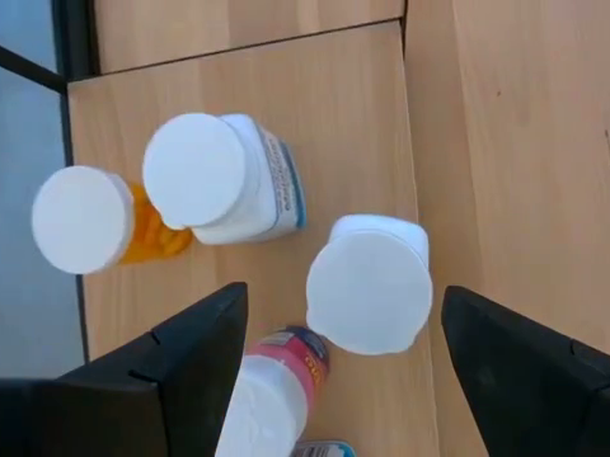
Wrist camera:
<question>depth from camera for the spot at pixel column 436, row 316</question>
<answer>~24.4 cm.</answer>
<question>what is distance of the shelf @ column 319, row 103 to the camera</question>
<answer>~22.1 cm.</answer>
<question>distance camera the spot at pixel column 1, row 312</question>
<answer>~125.9 cm.</answer>
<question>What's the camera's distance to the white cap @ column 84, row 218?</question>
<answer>~17.2 cm.</answer>
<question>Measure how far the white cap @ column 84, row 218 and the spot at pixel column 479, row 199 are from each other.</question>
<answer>~20.8 cm.</answer>
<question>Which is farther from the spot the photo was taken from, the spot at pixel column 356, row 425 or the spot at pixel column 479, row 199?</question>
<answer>The spot at pixel column 479, row 199.</answer>
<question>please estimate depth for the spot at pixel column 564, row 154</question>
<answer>~23.2 cm.</answer>
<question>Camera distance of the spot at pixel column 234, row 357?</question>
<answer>~9.2 cm.</answer>
